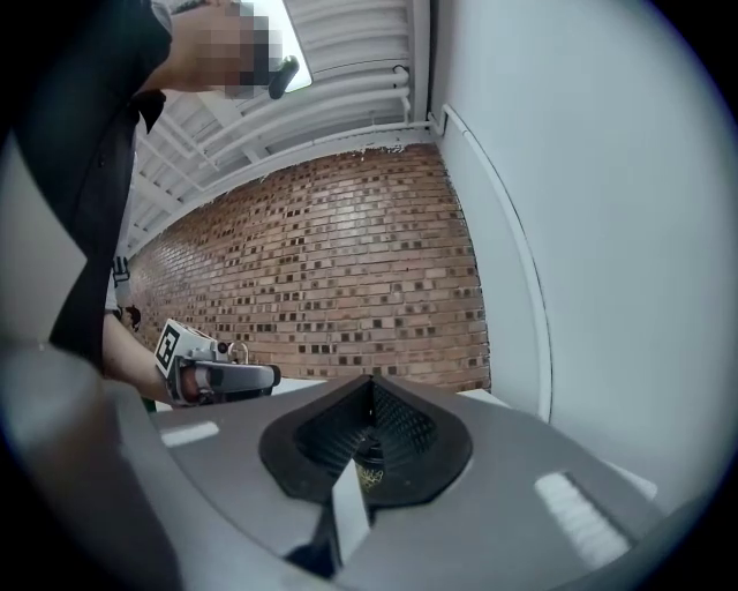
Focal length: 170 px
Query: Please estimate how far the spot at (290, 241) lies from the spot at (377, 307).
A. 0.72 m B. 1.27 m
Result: A
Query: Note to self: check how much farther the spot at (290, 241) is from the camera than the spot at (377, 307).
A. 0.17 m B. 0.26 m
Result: A
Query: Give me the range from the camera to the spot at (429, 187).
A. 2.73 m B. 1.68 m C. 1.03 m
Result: C
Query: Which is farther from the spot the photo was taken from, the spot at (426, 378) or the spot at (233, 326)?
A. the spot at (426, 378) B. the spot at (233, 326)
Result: B
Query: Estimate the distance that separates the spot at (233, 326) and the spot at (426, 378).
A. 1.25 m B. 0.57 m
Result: A
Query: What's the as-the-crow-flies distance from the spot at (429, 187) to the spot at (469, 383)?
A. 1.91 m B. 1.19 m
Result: B
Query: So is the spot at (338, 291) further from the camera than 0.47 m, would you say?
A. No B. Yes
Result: B
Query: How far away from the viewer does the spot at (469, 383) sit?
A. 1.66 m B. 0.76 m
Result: B
